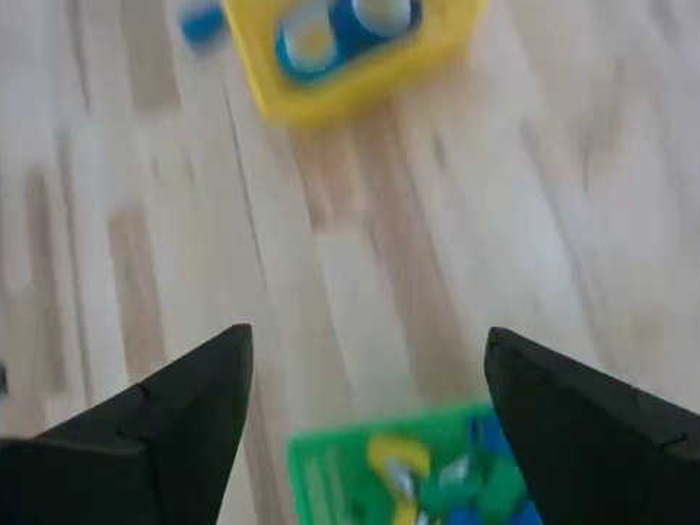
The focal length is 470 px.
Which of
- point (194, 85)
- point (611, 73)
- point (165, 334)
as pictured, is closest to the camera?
point (611, 73)

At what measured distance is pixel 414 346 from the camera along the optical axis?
1.031 feet

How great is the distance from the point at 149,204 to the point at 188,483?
35.7 centimetres

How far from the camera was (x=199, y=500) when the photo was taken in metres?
0.075

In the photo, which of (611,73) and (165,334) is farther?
(165,334)

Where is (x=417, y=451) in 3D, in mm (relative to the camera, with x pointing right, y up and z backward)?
(41, -115, -288)

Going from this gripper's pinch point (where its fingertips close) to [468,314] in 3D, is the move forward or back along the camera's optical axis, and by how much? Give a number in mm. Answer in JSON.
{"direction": "forward", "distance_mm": 200}

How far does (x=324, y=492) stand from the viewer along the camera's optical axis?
28.0cm

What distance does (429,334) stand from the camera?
1.028ft

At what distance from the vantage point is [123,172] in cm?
39.9

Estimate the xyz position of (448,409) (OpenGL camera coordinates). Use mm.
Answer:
(62, -93, -303)

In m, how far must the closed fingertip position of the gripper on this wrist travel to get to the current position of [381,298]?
0.216

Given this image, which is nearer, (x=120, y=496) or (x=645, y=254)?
(x=120, y=496)

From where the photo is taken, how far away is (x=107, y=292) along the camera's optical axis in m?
0.383

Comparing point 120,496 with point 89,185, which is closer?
point 120,496

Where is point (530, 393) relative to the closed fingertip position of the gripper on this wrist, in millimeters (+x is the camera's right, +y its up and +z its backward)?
(28, -5, 21)

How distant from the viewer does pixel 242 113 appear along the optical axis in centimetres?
37.8

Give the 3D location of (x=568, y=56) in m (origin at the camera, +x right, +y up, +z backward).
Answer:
(0.144, 0.137, -0.320)

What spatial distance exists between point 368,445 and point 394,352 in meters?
0.062

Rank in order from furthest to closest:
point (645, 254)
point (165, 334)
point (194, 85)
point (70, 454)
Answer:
point (194, 85), point (165, 334), point (645, 254), point (70, 454)

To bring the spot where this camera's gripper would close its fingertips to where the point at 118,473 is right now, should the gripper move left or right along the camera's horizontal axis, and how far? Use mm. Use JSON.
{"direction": "left", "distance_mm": 30}

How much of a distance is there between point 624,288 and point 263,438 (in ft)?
0.830

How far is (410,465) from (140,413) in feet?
0.834

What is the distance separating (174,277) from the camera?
0.369m

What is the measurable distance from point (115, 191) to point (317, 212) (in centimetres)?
18.6

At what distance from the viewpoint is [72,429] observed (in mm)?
59

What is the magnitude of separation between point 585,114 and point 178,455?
0.326 m
